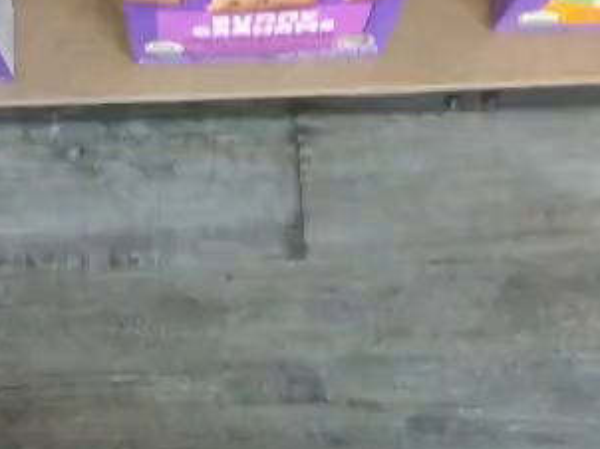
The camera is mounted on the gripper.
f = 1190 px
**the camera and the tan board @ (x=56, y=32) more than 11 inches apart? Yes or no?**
Yes

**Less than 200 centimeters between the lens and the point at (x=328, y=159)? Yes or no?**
Yes

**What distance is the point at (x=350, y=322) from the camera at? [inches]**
Estimated at 28.2 inches.

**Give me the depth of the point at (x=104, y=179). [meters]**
Depth: 0.723 meters.

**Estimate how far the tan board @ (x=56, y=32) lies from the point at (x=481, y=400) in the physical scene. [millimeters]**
They're about 324 millimeters apart.

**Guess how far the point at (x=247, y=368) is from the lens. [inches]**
I'd say 27.8 inches.

